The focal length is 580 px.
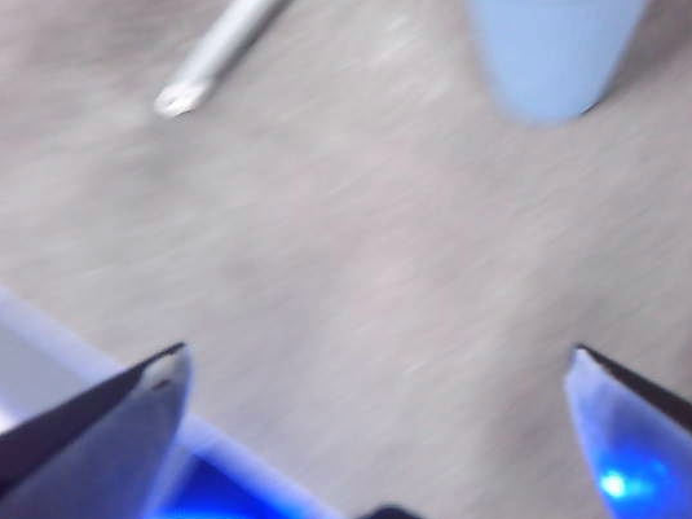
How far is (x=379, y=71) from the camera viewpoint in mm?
328

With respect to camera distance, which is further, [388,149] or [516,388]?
[388,149]

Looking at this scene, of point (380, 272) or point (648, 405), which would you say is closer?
point (648, 405)

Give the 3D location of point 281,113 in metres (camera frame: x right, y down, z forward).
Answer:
(-0.037, -0.084, 0.335)

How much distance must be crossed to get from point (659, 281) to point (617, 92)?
10.1cm

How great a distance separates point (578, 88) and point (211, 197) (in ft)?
0.650

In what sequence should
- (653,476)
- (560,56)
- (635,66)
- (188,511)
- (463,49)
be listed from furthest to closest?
1. (463,49)
2. (635,66)
3. (188,511)
4. (560,56)
5. (653,476)

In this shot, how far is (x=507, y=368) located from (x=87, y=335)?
8.52 inches

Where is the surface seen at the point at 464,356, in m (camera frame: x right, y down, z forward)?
(0.054, 0.044, 0.264)

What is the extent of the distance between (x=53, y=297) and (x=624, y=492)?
0.316 m

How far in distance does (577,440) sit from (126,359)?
8.66 inches

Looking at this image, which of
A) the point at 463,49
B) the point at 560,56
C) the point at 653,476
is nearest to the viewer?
the point at 653,476

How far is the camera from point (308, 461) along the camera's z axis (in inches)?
10.50

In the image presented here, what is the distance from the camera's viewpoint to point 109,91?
372 mm

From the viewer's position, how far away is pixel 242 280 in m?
0.305

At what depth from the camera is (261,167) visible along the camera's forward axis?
0.326m

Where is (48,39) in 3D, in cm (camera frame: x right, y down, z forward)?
(-19.8, -14.7, 40.1)

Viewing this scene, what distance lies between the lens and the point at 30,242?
348 mm

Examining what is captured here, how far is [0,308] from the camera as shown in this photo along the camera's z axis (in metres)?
0.338

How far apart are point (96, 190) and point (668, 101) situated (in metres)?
0.313

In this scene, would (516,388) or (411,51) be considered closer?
(516,388)

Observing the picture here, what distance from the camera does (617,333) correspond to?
0.250 meters

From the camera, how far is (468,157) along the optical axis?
297 millimetres
